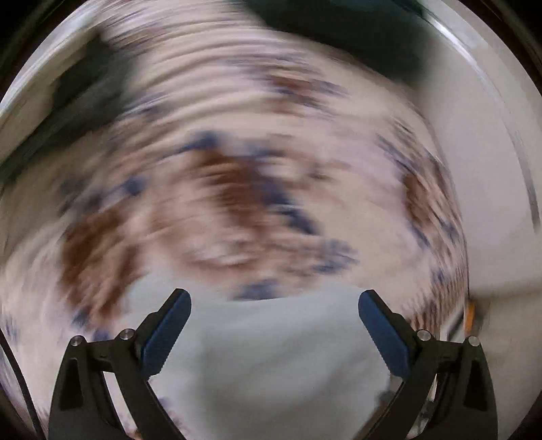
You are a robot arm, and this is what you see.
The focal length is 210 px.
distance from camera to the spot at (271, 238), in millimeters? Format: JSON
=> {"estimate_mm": 266}
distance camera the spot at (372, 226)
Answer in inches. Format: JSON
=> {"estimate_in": 12.8}
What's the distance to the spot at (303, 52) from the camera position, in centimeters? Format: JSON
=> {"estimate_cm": 37.5}
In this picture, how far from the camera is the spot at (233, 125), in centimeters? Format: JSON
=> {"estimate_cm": 27.7}
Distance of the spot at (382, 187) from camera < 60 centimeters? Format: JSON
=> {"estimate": true}
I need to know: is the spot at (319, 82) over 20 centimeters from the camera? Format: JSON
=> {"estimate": true}
